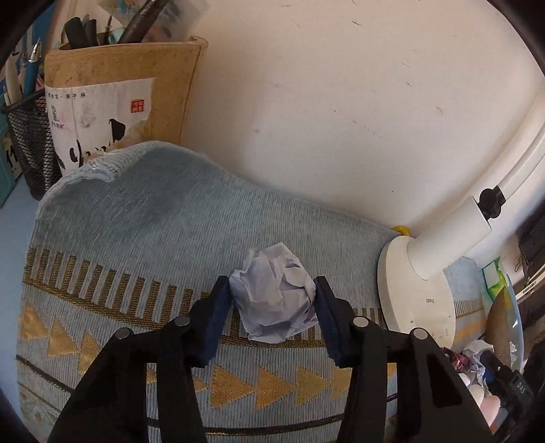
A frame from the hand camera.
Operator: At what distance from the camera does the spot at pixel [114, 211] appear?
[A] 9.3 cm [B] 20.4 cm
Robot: A
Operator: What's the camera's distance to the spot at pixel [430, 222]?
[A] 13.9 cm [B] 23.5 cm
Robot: B
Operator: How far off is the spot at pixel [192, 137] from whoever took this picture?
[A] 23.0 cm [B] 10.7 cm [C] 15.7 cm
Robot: C
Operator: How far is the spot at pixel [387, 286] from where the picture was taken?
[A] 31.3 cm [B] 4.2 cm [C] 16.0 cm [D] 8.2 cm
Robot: C
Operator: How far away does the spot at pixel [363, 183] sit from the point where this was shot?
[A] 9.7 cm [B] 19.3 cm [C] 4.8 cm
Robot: B
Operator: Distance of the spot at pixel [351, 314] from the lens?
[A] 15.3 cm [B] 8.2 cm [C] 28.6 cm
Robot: B
